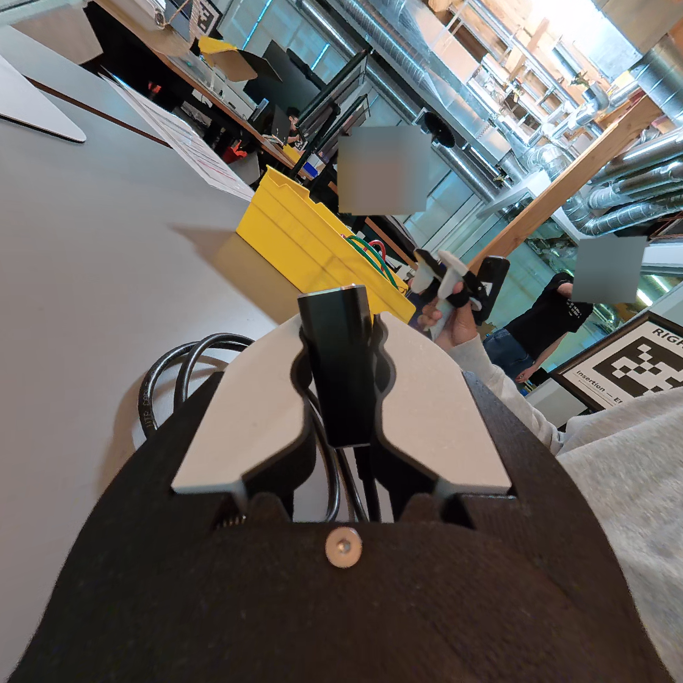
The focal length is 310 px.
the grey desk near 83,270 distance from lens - 199 millimetres
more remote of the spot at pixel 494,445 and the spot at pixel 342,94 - the spot at pixel 342,94
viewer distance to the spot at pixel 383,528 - 53 millimetres
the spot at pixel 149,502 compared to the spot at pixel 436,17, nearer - the spot at pixel 149,502
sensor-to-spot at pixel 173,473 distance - 66 millimetres
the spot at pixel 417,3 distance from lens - 3668 millimetres
